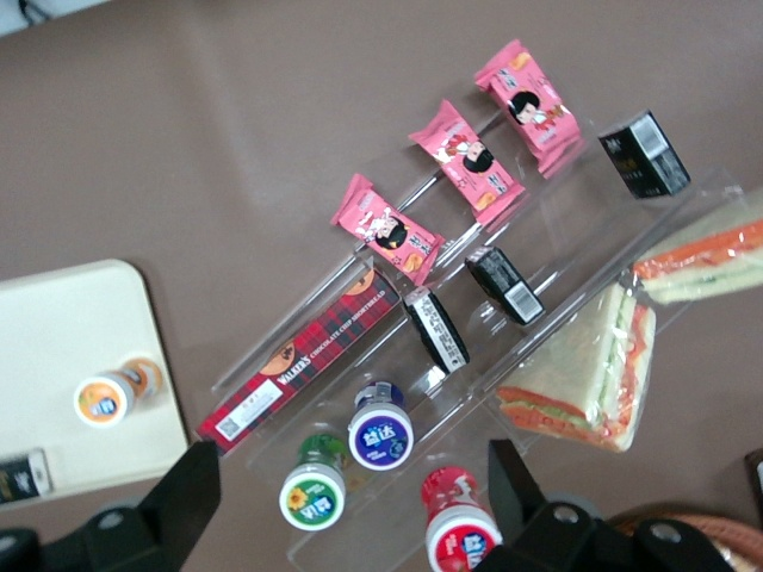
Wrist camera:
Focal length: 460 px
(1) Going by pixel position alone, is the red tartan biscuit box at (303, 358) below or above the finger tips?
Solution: above
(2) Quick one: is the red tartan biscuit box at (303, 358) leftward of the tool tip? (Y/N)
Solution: Y
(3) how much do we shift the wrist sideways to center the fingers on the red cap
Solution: 6.3 centimetres right
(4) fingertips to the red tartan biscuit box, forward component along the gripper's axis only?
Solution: 27.8 centimetres
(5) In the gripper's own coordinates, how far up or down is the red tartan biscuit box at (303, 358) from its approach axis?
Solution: 5.1 centimetres down
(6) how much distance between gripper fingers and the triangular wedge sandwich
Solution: 23.5 centimetres
